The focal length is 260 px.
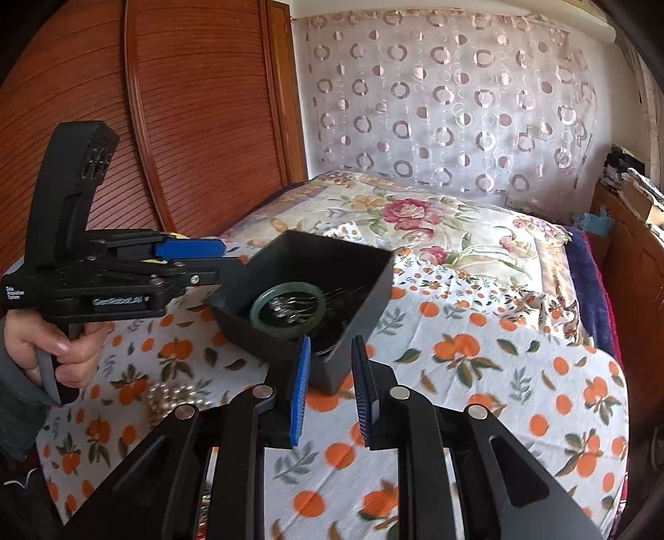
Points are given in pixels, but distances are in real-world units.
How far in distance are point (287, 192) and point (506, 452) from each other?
1249mm

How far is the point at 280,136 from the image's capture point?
115.3 centimetres

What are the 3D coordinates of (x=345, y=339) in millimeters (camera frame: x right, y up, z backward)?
(10, -39, -166)

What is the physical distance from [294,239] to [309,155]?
218.8 cm

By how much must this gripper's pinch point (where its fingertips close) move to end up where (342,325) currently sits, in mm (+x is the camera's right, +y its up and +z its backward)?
(10, -3, -92)

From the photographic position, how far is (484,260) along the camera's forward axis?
72.6 centimetres

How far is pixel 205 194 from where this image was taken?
0.905 meters

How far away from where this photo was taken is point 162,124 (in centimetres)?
62.5

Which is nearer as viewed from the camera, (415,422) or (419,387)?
(415,422)

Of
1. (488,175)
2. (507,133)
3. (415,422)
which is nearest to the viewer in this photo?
(415,422)

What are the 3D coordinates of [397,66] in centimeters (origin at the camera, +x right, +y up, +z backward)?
(48.5, 155.5, -132.9)

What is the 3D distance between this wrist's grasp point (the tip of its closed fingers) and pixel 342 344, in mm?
37

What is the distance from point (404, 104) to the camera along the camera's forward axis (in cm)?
150.7

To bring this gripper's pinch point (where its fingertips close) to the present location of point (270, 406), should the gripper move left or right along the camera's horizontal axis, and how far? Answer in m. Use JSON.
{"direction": "left", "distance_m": 0.020}

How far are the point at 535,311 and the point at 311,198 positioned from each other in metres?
0.967

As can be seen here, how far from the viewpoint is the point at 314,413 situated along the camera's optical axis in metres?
0.175

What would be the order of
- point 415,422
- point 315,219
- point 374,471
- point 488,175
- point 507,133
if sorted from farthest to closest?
point 488,175 > point 507,133 > point 315,219 > point 374,471 > point 415,422

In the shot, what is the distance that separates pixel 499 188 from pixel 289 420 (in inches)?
80.74

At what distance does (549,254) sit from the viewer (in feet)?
2.359

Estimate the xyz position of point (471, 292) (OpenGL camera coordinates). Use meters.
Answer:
(0.379, -0.034, -0.617)

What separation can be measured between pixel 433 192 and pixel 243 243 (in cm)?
94.2

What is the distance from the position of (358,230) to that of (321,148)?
1.554m

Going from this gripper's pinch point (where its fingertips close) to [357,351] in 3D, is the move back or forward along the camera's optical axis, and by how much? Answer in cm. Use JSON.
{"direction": "back", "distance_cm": 2.3}

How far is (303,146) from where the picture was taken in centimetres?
209.5

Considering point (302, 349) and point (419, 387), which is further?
point (419, 387)

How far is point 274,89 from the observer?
0.992 meters

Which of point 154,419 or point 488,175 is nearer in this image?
point 154,419
